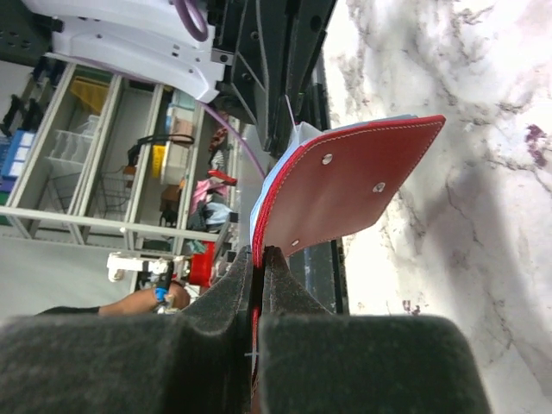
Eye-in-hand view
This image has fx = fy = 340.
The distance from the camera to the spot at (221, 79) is 0.449 metres.
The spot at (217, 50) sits 0.246 metres from the camera.
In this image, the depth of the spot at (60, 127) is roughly 2.359 metres.
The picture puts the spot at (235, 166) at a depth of 2.557 metres.
